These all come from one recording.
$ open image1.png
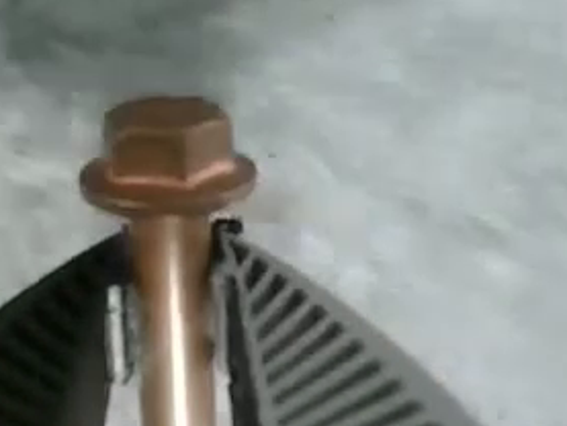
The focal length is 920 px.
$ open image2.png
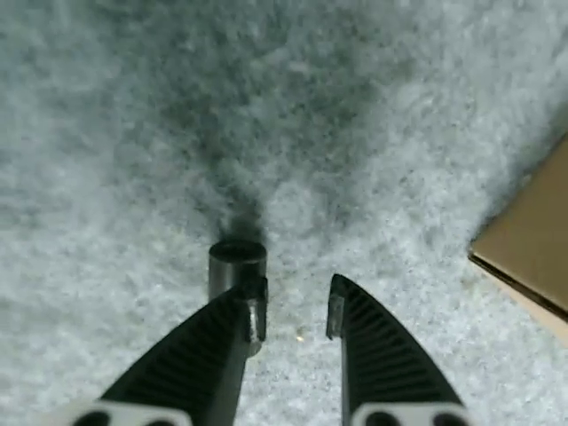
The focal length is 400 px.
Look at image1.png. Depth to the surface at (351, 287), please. It's about 16.2 cm away.
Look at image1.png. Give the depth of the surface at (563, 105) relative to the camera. Looks like 16.0 cm.
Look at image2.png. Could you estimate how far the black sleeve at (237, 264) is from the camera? The black sleeve at (237, 264) sits about 10.8 cm away.
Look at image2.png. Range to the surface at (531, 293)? Roughly 12.6 cm from the viewpoint.
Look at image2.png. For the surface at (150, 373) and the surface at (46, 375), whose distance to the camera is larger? The surface at (46, 375).
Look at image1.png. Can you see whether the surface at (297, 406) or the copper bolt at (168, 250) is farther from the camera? My answer is the copper bolt at (168, 250).
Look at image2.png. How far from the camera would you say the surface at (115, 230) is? I'd estimate 11.5 cm.
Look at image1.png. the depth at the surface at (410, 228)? Its depth is about 16.1 cm.
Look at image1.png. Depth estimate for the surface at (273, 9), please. Maybe 14.3 cm.
